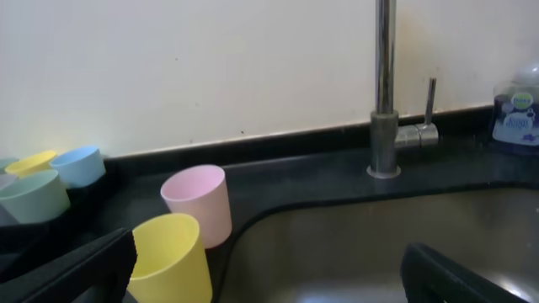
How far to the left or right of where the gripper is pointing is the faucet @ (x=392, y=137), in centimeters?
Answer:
16.1 right
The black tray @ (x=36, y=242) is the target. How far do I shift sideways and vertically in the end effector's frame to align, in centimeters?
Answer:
29.4 left, then 18.4 down
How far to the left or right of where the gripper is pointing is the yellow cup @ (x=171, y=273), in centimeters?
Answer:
7.6 left
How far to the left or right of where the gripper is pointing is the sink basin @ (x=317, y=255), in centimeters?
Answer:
6.6 right
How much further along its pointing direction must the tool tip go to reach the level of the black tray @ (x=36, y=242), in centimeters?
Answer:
17.4
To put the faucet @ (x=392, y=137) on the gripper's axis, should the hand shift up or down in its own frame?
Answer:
down
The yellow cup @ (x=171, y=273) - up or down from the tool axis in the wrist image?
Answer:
down
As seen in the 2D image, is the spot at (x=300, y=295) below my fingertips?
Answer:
yes
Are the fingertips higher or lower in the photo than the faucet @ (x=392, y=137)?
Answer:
lower
